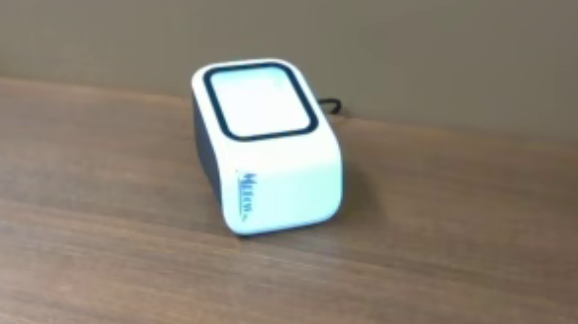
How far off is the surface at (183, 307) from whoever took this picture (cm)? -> 38.7 centimetres
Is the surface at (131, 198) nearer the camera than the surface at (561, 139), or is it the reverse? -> the surface at (131, 198)
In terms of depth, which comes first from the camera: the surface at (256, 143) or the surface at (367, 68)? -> the surface at (256, 143)
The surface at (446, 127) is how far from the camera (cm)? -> 62.7 centimetres
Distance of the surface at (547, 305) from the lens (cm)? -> 40.2 centimetres
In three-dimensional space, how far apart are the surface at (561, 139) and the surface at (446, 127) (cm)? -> 10.4 centimetres
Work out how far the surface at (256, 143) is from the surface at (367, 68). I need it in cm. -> 21.5 centimetres
